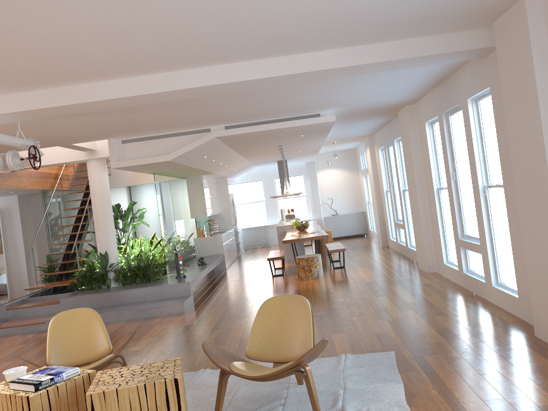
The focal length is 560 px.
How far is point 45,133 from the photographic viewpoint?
23.6 ft

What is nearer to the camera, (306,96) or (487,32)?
(487,32)

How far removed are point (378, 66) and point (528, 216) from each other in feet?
6.31

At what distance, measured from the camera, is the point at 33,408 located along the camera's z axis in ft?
11.2

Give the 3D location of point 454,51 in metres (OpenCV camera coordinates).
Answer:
(1.65, -1.41, 5.10)

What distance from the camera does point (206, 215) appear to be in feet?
43.4

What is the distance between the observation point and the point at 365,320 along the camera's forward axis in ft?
21.0

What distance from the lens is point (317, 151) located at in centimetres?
1404

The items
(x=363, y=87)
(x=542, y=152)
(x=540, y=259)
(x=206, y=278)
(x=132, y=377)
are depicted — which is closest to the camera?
(x=132, y=377)

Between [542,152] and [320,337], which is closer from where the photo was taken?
[542,152]

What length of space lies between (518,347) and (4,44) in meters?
4.61

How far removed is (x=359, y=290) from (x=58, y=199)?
6.96m

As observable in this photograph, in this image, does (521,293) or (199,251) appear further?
(199,251)

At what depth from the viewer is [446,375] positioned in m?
4.29

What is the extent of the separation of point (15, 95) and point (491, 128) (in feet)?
15.8

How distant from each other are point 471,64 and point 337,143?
8.57 m

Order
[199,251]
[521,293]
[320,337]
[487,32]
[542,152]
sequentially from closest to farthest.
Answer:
[542,152] → [487,32] → [521,293] → [320,337] → [199,251]

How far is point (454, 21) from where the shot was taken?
473 centimetres

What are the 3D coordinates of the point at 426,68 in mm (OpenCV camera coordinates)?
(1674, -1507, 6110)

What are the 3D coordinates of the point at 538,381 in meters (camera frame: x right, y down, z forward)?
(1.84, 1.23, 3.94)

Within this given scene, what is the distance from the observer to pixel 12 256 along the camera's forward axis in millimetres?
12947

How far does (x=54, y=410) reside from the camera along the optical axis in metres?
3.53

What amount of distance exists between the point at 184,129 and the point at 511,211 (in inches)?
191
